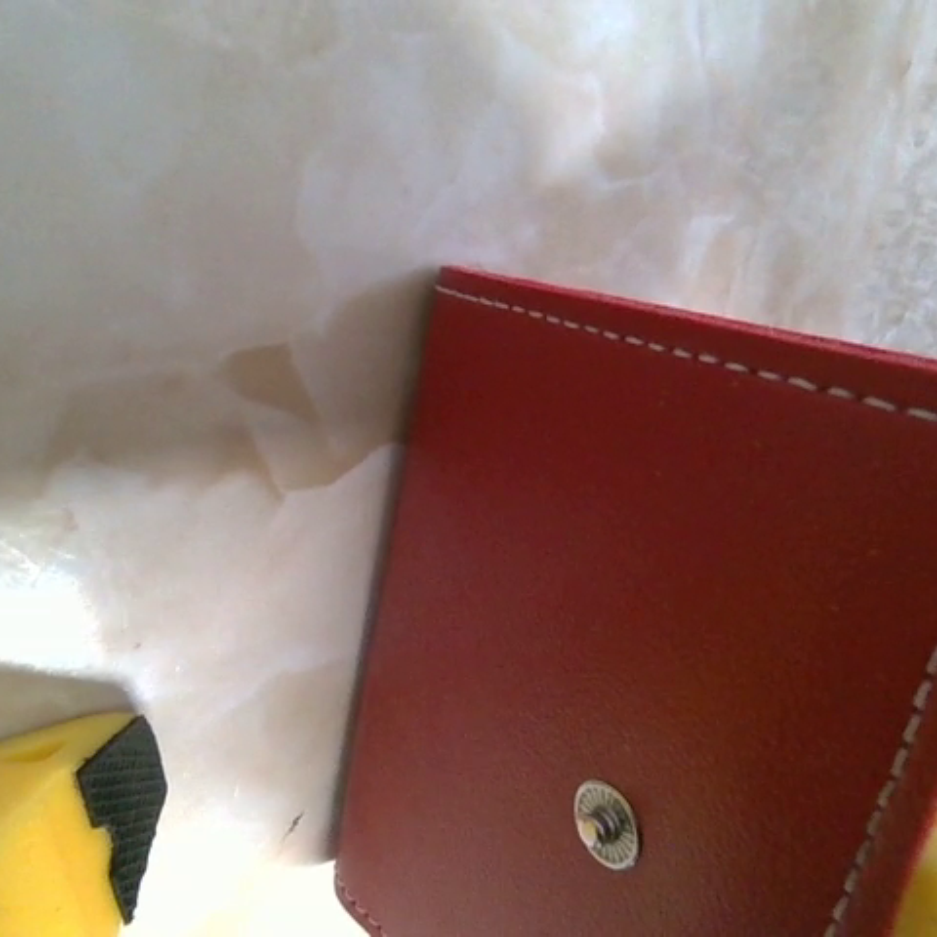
Relative to the end effector, the metal snap falls on the right.
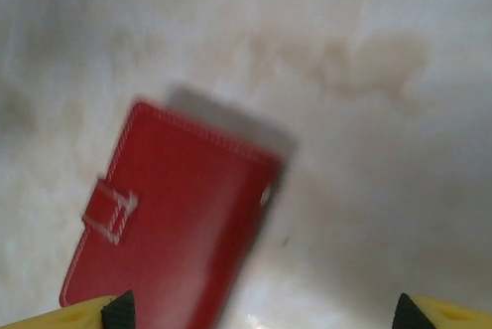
Relative to the end effector, the wallet falls on the left.
